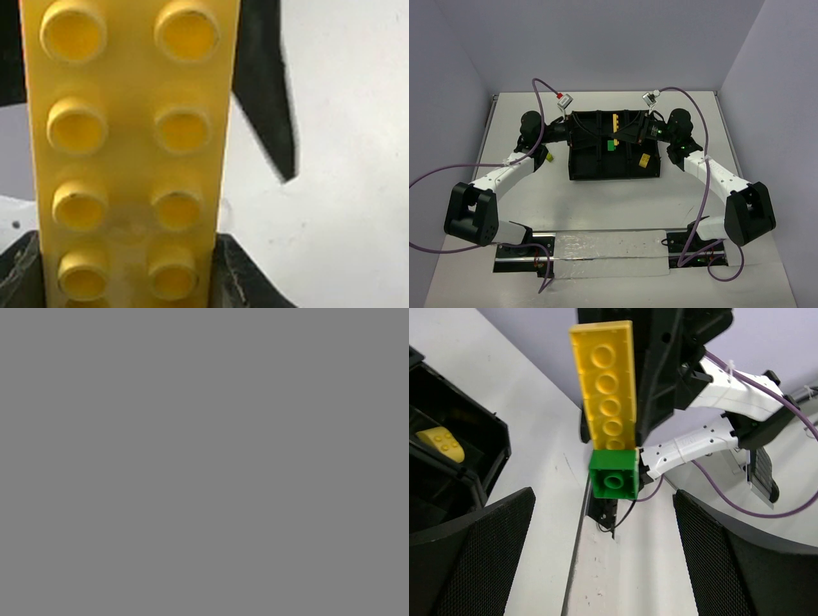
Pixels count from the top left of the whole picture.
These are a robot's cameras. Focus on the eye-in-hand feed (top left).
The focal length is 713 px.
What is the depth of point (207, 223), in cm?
12.4
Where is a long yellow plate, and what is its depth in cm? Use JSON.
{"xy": [127, 198], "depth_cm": 12.1}
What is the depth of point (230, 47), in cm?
10.9
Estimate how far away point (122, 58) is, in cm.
10.8
